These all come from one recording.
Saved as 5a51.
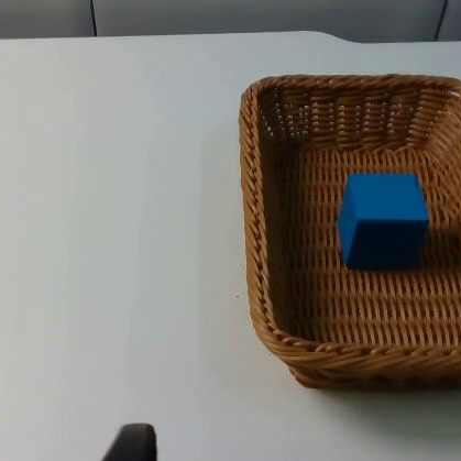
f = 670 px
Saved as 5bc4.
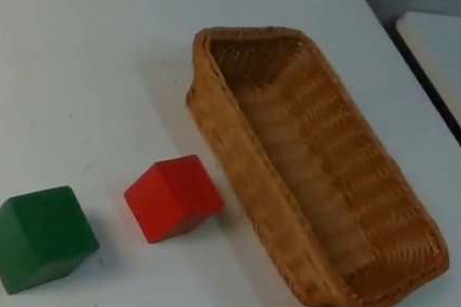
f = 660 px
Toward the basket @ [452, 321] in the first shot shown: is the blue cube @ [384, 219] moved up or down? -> down
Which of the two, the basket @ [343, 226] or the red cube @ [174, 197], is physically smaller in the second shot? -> the red cube
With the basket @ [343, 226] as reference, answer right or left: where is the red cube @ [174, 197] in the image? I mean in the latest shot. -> left
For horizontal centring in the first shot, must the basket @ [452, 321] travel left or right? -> left
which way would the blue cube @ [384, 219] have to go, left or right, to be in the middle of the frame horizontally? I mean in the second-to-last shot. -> left
